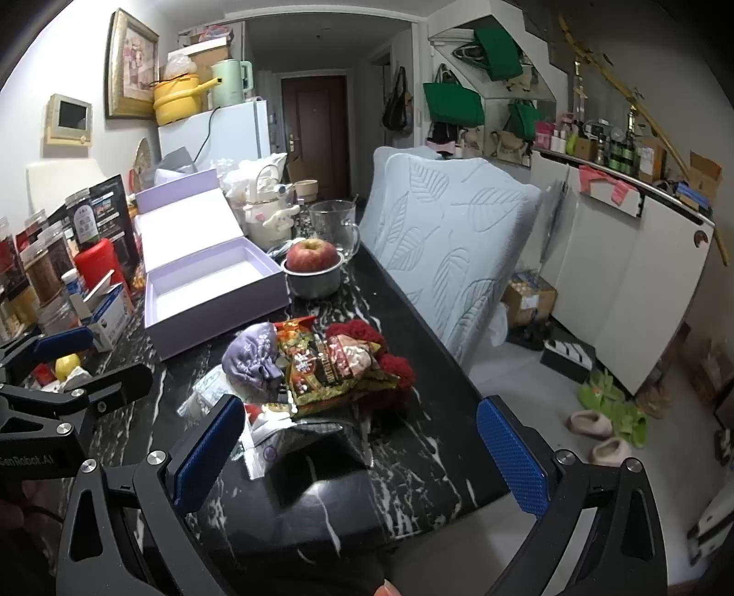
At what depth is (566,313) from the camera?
1317 millimetres

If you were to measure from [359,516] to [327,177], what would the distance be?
4.189 m

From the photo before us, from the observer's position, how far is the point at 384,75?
7.685ft

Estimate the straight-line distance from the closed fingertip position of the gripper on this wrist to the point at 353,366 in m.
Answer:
0.091

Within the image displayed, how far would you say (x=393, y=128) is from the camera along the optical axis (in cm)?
199.0

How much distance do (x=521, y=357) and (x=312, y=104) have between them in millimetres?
3894

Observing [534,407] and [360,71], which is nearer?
[534,407]

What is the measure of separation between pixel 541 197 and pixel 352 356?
34.4cm

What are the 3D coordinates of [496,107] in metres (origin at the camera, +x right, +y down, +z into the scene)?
(1.137, -1.722, 1.705)

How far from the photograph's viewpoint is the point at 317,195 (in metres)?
0.987

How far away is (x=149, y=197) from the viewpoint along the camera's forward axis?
1.663 feet

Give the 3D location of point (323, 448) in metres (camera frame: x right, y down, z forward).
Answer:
(-0.034, 0.124, 0.237)

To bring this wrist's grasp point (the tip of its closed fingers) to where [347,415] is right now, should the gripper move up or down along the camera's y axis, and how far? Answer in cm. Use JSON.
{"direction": "down", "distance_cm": 4.8}

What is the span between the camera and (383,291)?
1.488ft

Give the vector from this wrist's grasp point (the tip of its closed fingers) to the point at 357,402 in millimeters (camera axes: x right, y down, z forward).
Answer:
(-4, 44, 116)

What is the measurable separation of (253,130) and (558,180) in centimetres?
155.4

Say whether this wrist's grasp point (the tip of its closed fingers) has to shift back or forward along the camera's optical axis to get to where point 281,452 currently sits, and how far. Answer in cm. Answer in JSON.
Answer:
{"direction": "forward", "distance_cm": 6.0}

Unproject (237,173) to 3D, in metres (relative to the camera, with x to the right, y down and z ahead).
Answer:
(-0.315, -0.354, 0.609)

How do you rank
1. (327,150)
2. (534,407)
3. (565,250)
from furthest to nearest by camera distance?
(327,150) → (565,250) → (534,407)

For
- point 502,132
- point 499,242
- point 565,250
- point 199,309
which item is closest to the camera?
point 199,309

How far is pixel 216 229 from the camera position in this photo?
1.755ft

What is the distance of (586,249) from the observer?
1.091m

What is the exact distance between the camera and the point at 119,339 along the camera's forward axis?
36.3 centimetres

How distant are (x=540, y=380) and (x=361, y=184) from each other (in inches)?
134.17

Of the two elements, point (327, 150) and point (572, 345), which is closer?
point (572, 345)

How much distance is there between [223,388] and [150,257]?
415mm

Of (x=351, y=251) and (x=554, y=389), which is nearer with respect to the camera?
(x=351, y=251)
